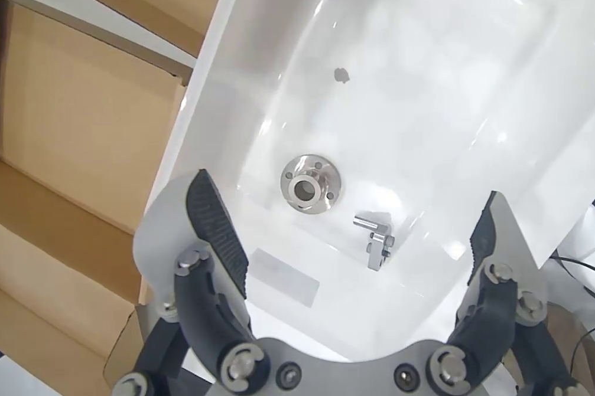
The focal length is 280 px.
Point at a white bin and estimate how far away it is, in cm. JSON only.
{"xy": [493, 15], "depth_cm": 20.5}
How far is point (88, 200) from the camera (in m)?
0.312
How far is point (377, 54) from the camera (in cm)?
22.6
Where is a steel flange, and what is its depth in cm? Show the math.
Position in the image: (312, 177)
Edges: (289, 162), (332, 205)
Apparent size = sqrt((332 - 289)^2 + (205 - 162)^2) = 61 px
True size ≈ 5.8 cm
Depth = focal length * true size / apparent size = 280 * 5.8 / 61 = 26.6 cm
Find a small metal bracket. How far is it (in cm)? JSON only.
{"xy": [377, 239], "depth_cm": 25.1}
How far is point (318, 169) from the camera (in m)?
0.251
